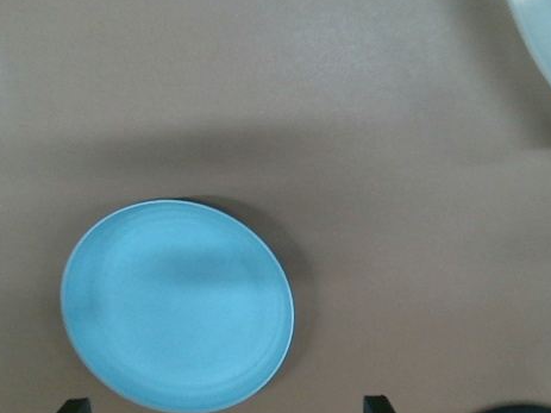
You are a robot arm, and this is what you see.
### What's the distance from my viewpoint to the plate @ (176, 305)?
About 41 centimetres from the camera.

### how about the point at (351, 31), is it farther than 20 centimetres from the camera
True or false?
True

### Camera distance of the point at (161, 48)?
That's 36 centimetres.

### depth from camera for the point at (146, 191)
It's roughly 38 centimetres from the lens.

### Give me the depth of the point at (387, 77).
Somewhere near 35 centimetres.

### please estimate depth for the point at (160, 50)
It's 36 centimetres away.

### How far off is the point at (210, 116) from whoever took this picture?
The point at (210, 116) sits about 37 centimetres away.

